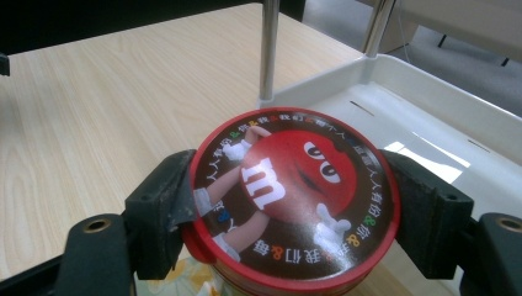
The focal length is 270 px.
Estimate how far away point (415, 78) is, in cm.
32.3
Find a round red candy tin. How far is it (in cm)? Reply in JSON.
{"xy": [292, 231], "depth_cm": 7.2}
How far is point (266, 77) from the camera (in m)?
0.236
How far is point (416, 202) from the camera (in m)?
0.076
